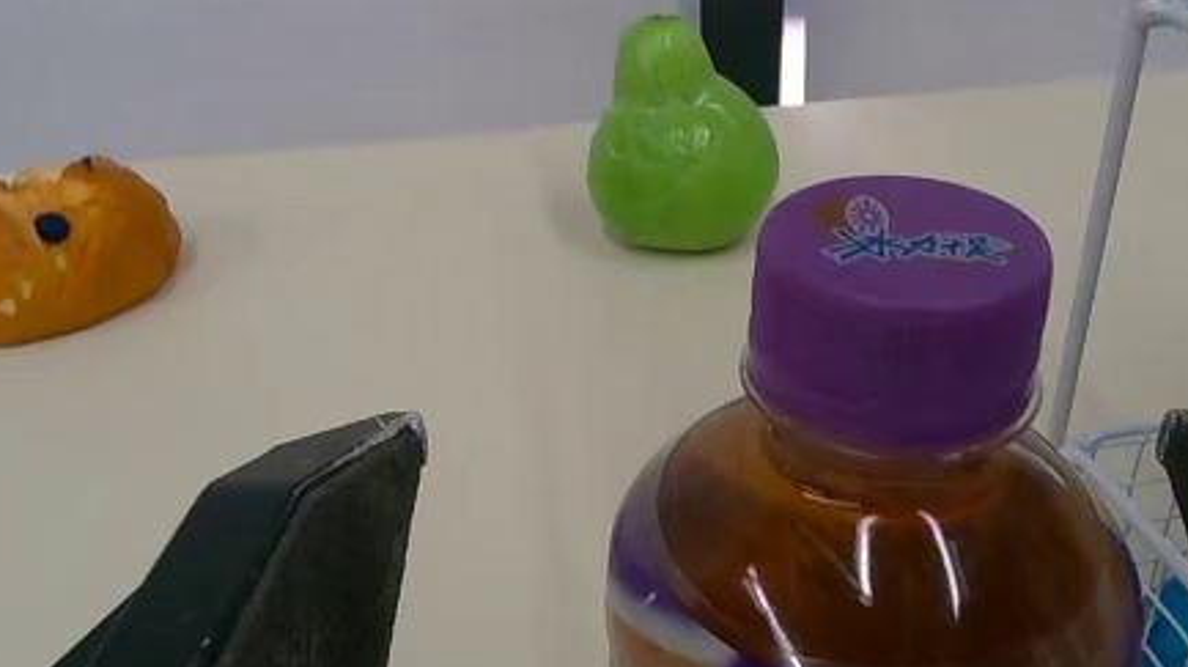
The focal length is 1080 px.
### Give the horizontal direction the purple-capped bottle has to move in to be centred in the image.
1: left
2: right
1: left

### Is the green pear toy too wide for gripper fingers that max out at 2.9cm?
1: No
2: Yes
2: Yes

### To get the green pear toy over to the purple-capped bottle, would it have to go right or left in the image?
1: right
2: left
1: right

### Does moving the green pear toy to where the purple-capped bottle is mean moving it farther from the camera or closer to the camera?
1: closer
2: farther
1: closer

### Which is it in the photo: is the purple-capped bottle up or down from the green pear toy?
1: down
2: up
1: down

